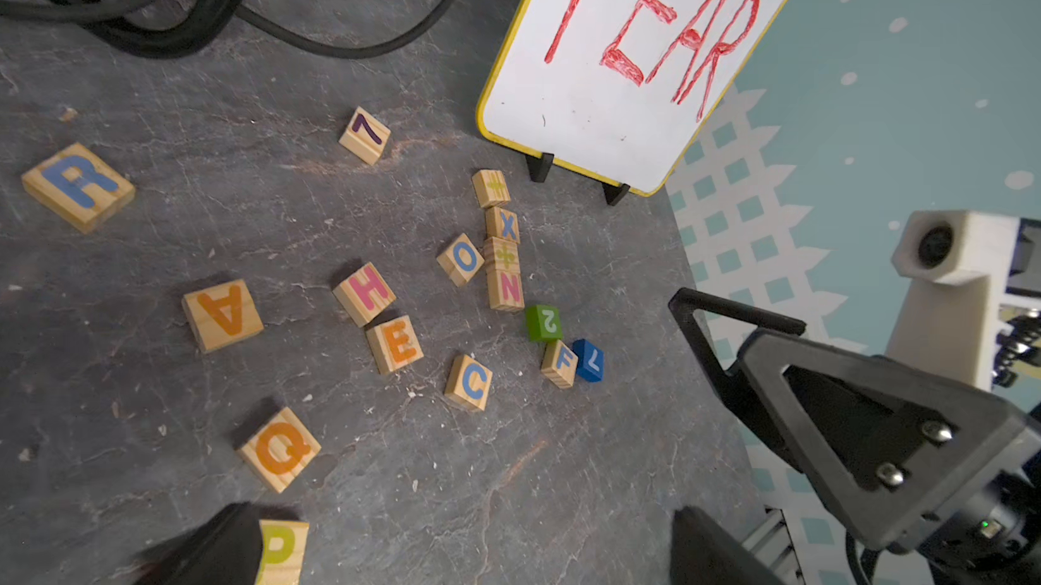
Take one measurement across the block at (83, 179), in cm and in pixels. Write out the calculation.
Actual size ≈ 3.1 cm
Edge pixels: (57, 213), (100, 159)
Apparent size = √((100 - 57)² + (213 - 159)²) = 69 px
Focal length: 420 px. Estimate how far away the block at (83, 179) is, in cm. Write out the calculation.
Distance = focal length · actual size / apparent size = 420 · 3.1 / 69 = 18.9 cm
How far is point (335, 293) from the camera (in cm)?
27.9
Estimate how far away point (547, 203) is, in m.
0.467
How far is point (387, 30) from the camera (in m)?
0.391
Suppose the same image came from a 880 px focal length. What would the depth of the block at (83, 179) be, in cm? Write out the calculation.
Distance = focal length · actual size / apparent size = 880 · 3.1 / 69 = 39.5 cm
